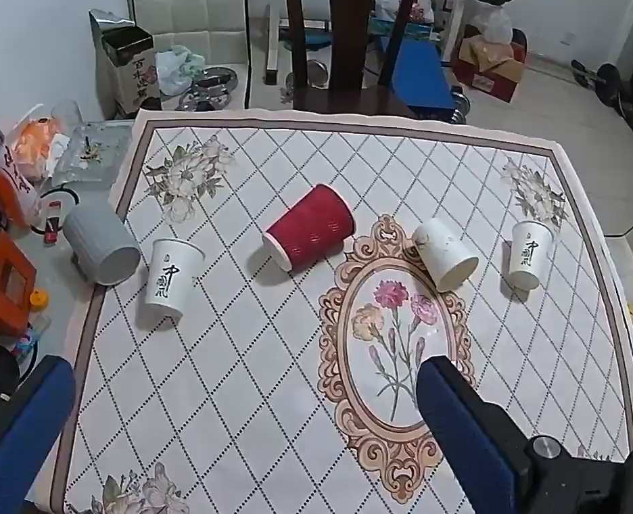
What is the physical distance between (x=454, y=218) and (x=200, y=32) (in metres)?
1.11

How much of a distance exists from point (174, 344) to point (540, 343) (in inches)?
20.86

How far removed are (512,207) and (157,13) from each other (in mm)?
1265

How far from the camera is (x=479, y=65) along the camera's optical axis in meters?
1.99

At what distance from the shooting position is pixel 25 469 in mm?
67

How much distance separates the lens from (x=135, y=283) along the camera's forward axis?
0.55m

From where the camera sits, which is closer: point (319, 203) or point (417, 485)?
point (417, 485)

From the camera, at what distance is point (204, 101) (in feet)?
4.00

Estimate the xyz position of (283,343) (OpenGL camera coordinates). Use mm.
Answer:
(-41, -112, -526)

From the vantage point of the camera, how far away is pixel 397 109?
1.32m

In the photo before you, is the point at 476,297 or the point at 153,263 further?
the point at 476,297

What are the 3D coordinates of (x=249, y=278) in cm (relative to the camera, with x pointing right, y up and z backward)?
(-9.3, -3.1, -57.1)

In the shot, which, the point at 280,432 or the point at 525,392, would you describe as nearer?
the point at 280,432

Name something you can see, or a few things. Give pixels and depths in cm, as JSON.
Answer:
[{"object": "grey cup", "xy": [102, 245], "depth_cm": 48.5}]

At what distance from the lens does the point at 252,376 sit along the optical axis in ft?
1.64

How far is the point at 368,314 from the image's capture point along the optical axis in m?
0.56

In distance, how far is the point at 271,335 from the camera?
0.53 meters

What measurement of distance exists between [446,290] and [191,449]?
404mm
